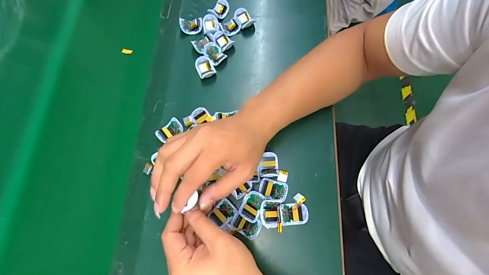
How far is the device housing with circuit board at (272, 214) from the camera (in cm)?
33.7
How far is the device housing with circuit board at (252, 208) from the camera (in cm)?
34.3
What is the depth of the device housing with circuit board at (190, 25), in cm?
45.3
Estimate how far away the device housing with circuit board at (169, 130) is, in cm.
38.7
